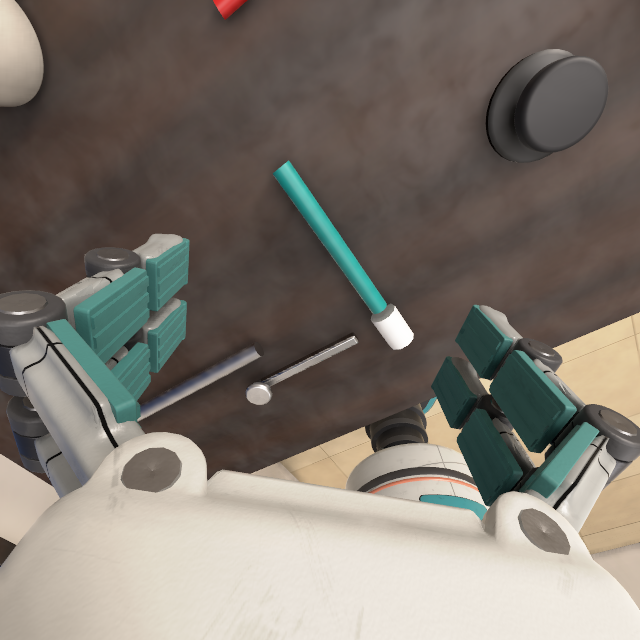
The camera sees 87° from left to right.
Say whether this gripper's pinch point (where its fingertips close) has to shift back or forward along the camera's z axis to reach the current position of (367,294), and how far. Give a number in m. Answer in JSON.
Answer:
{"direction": "forward", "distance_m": 0.146}

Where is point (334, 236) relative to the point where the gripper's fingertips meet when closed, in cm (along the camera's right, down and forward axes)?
(1.0, -6.8, 12.2)

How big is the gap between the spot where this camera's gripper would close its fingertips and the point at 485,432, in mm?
76

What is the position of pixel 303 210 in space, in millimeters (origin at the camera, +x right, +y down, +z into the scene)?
(-13, -86, 261)

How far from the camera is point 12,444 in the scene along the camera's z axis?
0.42 meters

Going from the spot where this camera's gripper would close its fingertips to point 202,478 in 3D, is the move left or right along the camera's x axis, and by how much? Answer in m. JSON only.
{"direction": "left", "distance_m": 0.019}

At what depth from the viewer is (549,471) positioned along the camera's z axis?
0.07 meters

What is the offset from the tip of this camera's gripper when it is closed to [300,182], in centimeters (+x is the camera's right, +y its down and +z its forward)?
(-1.7, -10.5, 10.4)

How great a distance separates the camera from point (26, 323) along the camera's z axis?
0.07 metres

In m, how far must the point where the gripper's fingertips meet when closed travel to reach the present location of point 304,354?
0.20

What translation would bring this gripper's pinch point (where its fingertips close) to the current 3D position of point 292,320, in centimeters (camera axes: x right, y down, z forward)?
(-2.9, 0.0, 17.7)

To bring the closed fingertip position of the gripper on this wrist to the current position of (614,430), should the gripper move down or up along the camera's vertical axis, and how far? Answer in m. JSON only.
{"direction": "down", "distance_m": 0.028}

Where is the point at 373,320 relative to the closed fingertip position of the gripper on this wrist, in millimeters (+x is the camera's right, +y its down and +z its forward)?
(48, 0, 163)

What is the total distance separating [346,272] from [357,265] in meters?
0.01

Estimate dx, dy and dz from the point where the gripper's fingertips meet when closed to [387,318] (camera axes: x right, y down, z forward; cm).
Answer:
(5.9, -0.2, 15.2)

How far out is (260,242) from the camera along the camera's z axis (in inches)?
11.36

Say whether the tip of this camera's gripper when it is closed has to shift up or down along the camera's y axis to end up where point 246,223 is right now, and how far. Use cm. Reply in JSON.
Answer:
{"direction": "up", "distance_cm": 8.2}

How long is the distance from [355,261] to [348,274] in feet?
0.04

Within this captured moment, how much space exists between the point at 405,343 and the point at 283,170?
0.604ft

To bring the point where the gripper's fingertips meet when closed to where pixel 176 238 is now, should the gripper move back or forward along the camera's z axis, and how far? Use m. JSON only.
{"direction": "back", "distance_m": 0.024}
